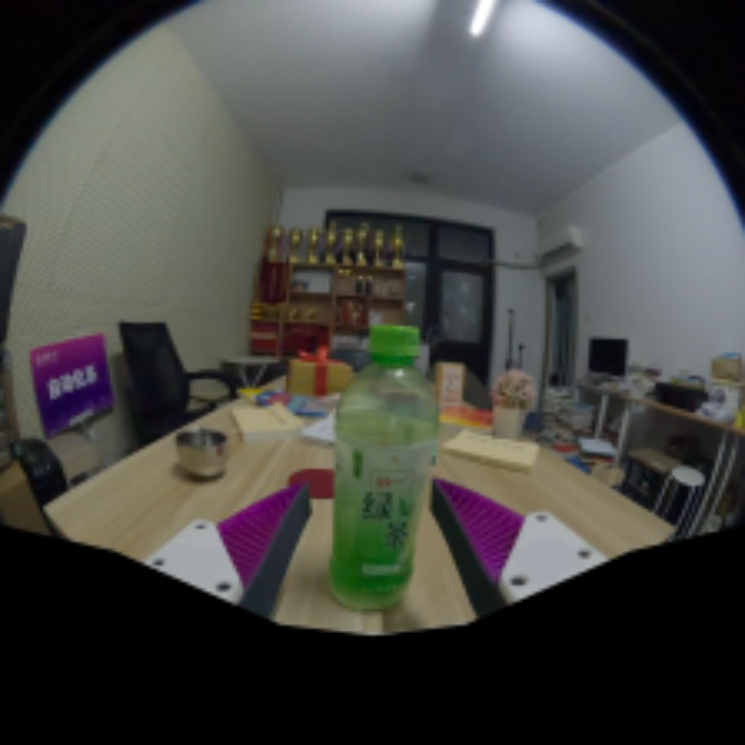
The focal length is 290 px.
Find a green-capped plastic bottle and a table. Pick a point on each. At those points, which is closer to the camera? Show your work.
Green-capped plastic bottle: at (387, 467), depth ~ 13.0 cm
Table: at (151, 493), depth ~ 25.9 cm
Comparison: 13.0 < 25.9
Answer: green-capped plastic bottle
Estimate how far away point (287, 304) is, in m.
3.228
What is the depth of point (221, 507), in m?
0.285
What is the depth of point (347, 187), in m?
3.332
